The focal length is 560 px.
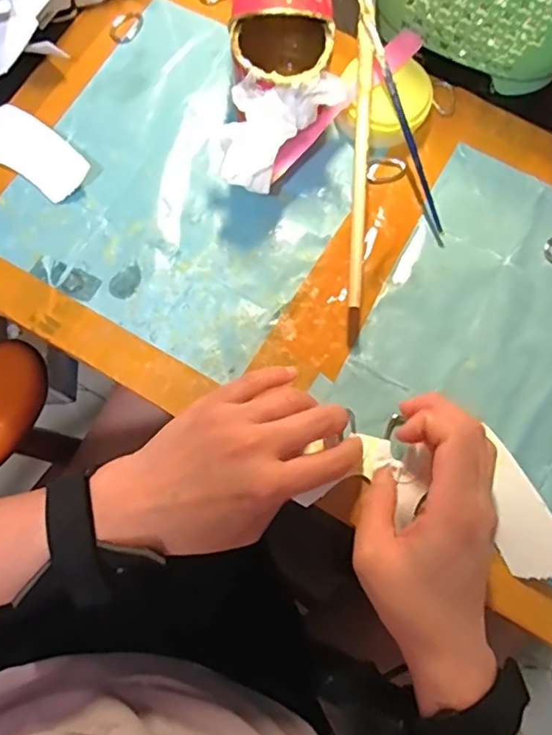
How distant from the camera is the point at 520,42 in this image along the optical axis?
36.8cm

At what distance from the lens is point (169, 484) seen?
30.4 cm

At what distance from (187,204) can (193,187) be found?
0.014m

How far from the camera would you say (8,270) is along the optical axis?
391mm

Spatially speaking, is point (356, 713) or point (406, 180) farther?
point (406, 180)

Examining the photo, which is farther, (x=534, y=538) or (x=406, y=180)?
(x=406, y=180)

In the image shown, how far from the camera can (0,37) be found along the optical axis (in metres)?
0.392

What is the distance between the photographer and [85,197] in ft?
1.333

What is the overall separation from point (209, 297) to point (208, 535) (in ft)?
0.533

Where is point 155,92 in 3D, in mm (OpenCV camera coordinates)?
(-92, -210, 424)

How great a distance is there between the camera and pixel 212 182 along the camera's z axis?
0.402 meters

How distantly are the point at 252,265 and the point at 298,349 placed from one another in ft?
0.226

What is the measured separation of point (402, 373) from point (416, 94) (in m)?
0.195

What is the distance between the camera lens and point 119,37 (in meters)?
0.431

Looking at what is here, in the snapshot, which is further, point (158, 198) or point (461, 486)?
point (158, 198)

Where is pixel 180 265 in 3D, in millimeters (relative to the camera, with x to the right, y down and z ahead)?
(-67, -71, 390)

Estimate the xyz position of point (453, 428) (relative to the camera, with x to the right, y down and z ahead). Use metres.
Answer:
(0.093, 0.032, 0.296)

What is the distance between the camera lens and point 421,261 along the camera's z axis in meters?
0.395

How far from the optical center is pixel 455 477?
28.5 cm

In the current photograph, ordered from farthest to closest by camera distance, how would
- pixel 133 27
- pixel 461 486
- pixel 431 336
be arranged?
pixel 133 27
pixel 431 336
pixel 461 486

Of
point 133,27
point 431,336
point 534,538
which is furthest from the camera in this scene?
point 133,27

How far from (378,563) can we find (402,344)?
0.150 m

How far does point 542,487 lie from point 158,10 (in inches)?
17.64
